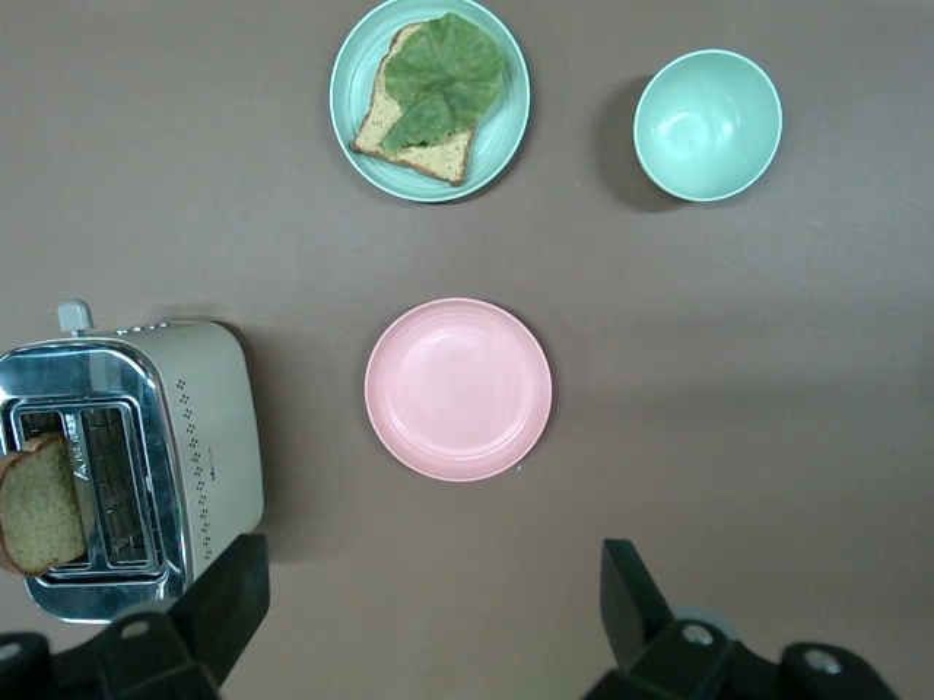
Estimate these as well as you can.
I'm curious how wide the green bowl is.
13.4 centimeters

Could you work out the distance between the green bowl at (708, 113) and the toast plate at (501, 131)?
20.4 centimeters

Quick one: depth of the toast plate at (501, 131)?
56.8 centimeters

